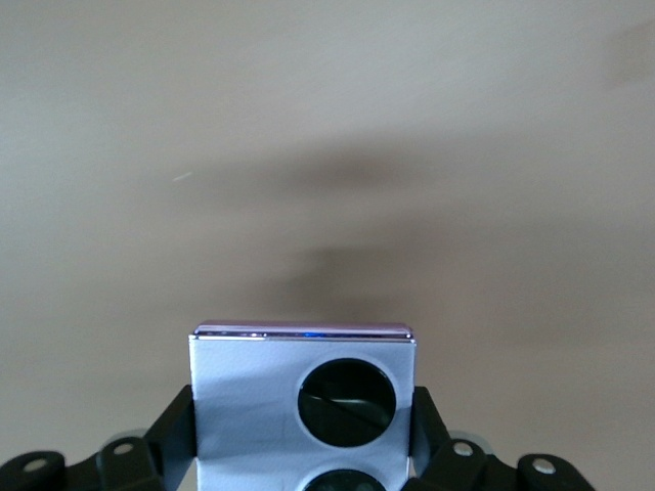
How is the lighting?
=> Dim and soft, with blurry shadows
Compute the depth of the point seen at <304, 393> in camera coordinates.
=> 125mm
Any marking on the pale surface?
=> Yes, there is a short, thin whitish streak on the left side of it.
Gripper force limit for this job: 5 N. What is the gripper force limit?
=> 5 N
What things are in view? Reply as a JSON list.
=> ["silvery-white device with round black lenses", "black jointed gripper fingers", "plain pale surface"]
